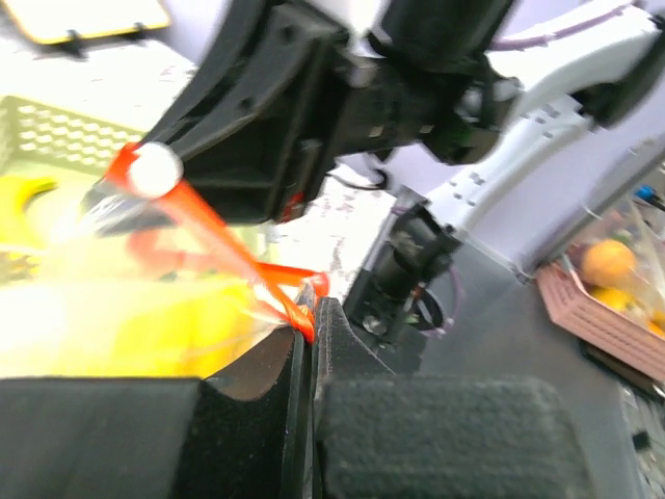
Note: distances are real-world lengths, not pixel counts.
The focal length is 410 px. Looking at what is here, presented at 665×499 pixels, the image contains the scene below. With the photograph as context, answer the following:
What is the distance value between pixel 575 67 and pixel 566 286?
498mm

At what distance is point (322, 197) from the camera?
694 mm

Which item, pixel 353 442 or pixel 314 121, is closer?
pixel 353 442

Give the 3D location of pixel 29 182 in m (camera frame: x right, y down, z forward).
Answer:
(-0.323, -0.076, 0.424)

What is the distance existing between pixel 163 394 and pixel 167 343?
3.77 inches

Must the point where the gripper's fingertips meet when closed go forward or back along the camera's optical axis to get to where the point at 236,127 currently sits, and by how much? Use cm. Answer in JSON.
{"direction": "forward", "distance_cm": 2.1}

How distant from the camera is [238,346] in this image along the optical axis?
0.115m

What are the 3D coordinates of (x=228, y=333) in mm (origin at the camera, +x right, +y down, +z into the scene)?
(-31, 23, 118)

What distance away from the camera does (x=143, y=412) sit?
31mm

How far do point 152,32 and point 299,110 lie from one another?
0.795 meters

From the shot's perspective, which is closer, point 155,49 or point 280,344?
point 280,344

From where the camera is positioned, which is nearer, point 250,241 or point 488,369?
point 250,241

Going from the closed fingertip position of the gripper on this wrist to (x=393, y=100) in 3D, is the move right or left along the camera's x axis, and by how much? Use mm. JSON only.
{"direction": "right", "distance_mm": 40}

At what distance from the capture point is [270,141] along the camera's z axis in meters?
0.193

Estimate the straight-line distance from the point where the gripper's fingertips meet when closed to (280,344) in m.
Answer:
0.053

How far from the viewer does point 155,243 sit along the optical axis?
12.9cm

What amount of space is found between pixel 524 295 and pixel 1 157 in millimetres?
816

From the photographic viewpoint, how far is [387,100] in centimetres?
22.6

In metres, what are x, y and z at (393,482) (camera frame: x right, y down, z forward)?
(0.004, 0.016, 0.028)

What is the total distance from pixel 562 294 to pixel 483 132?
57.5cm

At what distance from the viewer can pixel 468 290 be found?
2.304 ft

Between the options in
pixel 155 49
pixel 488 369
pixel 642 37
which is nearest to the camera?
pixel 642 37

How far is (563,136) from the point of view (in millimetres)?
438

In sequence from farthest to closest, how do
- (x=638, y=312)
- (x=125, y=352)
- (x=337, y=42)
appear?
1. (x=638, y=312)
2. (x=337, y=42)
3. (x=125, y=352)

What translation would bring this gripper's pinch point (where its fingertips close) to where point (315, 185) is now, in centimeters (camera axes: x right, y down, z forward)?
(-0.4, -5.4, 6.0)

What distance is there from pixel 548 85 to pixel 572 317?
52.4cm

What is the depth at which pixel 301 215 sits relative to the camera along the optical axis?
0.726 feet
